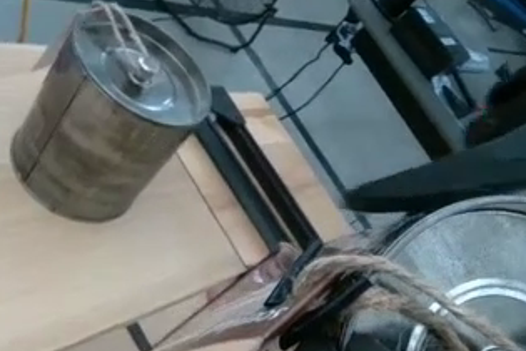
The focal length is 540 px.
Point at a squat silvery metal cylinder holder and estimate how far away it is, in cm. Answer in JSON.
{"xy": [124, 99], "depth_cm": 25.0}
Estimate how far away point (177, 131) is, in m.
0.269
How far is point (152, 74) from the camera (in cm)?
27.6
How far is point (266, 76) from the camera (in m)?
2.544
